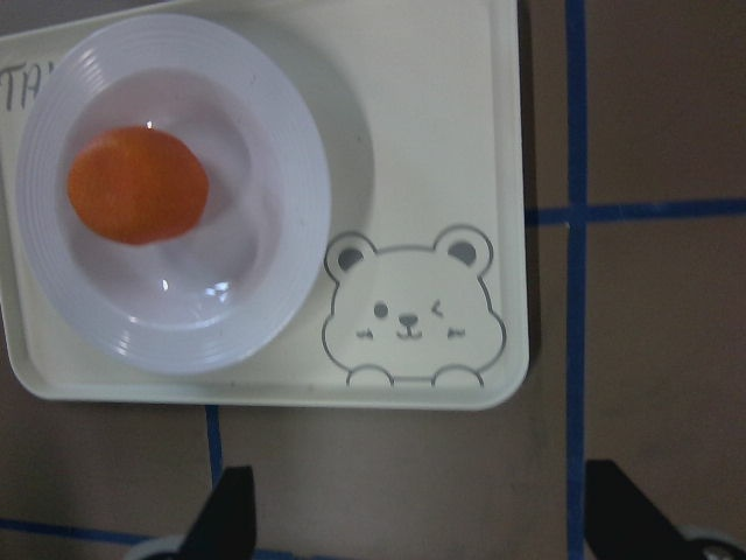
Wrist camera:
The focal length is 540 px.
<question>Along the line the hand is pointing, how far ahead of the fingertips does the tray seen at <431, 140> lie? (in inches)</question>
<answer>Around 6.8in</answer>
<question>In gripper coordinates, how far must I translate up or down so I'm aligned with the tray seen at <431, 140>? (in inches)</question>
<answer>4.8in up</answer>
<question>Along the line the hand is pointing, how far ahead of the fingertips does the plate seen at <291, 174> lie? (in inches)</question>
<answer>Around 7.1in</answer>
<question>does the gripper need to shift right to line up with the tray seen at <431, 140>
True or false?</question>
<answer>True</answer>
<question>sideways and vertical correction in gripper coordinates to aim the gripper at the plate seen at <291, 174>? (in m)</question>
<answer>0.063m left and 0.102m up</answer>
